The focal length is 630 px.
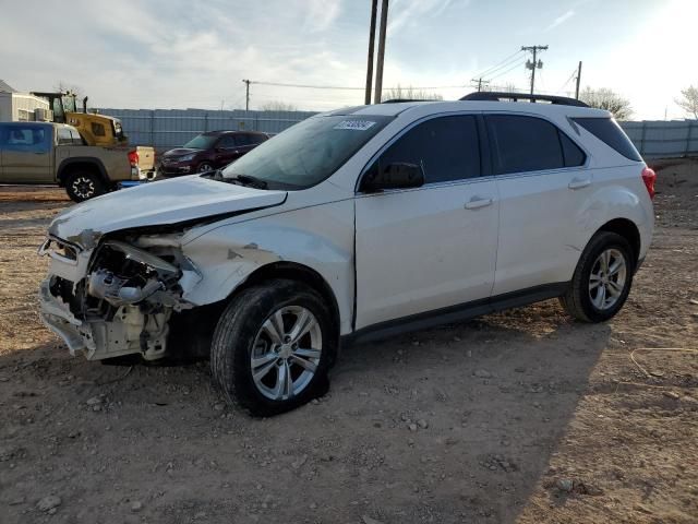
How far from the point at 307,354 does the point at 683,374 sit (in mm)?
2654

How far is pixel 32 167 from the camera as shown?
46.8 feet

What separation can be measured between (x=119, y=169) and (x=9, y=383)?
1108 centimetres

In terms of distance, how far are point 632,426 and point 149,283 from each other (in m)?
2.82

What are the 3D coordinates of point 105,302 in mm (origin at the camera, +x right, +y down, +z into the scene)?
(-1351, 227, 3494)

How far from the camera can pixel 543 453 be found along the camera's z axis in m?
3.32

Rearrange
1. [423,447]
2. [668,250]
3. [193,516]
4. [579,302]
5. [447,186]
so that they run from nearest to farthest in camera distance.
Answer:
[193,516] < [423,447] < [447,186] < [579,302] < [668,250]

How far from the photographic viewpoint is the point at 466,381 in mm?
4250

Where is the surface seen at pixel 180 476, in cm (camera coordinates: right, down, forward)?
(-83, 105, 309)

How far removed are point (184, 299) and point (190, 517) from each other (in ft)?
3.62

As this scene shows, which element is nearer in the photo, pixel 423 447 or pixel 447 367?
pixel 423 447

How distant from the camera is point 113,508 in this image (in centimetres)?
283

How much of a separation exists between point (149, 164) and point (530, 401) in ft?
45.3

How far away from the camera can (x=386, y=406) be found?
385cm

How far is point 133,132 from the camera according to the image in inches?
1516

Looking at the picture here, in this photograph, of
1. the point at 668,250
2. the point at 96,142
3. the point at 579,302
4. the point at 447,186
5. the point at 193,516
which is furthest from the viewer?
the point at 96,142

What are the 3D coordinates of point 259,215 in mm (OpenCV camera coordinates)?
(-512, -264, 3588)

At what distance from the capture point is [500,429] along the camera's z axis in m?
3.59

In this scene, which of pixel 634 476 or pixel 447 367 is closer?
pixel 634 476

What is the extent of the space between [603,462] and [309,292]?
5.98 feet

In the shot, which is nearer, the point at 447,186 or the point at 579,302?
the point at 447,186

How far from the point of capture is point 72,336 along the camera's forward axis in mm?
3521

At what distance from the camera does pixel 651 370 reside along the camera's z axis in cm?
445
